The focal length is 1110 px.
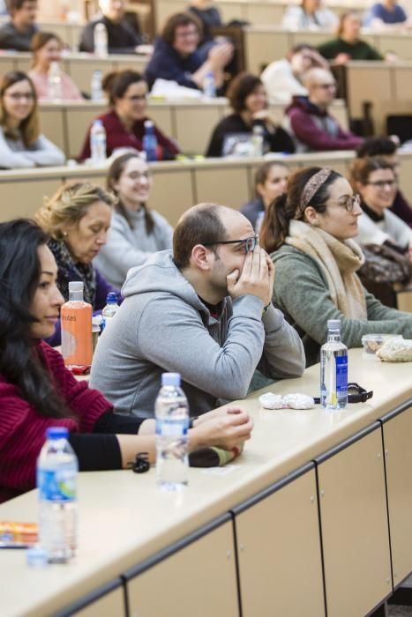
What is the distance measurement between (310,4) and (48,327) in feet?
31.7

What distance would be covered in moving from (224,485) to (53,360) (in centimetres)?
55

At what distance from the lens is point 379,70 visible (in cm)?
963

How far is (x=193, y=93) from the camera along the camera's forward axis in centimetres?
817

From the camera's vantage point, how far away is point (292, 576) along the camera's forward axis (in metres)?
2.18

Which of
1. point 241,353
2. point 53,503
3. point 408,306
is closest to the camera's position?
point 53,503

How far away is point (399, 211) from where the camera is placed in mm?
6527

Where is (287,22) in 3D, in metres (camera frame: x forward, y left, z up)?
(10.95, -0.80, 2.83)

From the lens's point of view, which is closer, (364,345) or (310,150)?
(364,345)

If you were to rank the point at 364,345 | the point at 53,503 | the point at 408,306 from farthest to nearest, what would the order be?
the point at 408,306 → the point at 364,345 → the point at 53,503

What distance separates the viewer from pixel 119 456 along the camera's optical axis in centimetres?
213

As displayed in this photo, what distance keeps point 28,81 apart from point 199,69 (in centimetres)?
289

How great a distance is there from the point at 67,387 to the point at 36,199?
3390 millimetres

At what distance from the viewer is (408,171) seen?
25.6 feet

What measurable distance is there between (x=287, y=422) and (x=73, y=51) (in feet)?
26.7

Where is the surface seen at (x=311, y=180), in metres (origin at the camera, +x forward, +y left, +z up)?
(3.67, -0.35, 0.43)

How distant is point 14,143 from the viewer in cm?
636

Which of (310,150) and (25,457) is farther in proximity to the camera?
(310,150)

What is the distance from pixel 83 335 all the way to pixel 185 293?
0.80 metres

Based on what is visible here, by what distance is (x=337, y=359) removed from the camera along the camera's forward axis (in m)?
2.61

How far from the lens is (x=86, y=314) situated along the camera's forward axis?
3367 mm

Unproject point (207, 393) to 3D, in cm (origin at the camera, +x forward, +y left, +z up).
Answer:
(272, 0, -21)

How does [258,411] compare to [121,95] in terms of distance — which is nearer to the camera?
[258,411]
